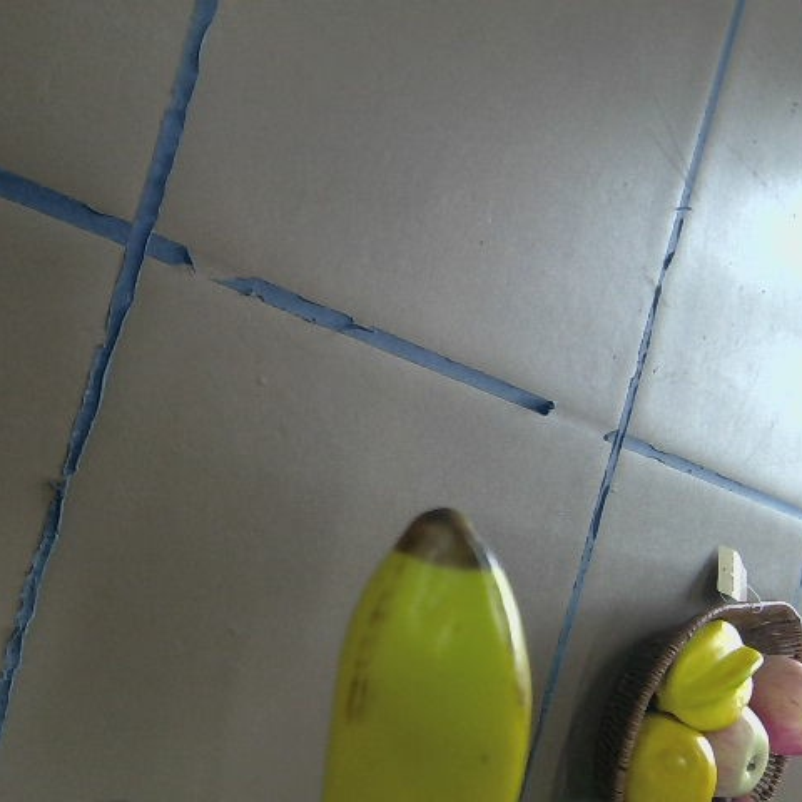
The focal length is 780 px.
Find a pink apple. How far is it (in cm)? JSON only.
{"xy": [789, 692], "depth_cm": 66.0}
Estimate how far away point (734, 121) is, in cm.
59.8
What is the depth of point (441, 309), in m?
0.442
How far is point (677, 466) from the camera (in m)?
0.623
